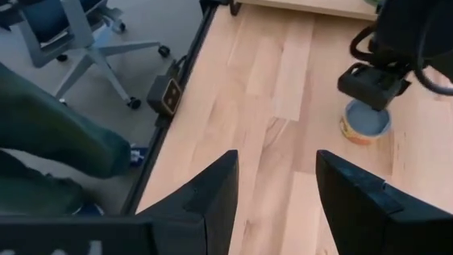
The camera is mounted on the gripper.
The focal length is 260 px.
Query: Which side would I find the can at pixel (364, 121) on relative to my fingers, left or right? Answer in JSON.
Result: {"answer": "right"}
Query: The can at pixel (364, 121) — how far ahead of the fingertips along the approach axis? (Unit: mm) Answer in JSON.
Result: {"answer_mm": 245}
